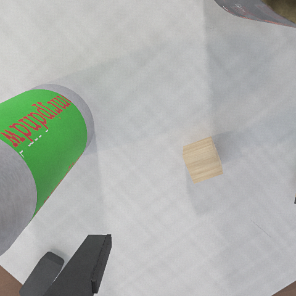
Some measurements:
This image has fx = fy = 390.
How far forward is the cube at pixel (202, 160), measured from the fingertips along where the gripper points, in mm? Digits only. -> 55
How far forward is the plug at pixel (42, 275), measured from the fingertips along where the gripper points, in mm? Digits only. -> 67
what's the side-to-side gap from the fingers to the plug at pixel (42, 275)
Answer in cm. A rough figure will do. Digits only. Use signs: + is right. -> -10
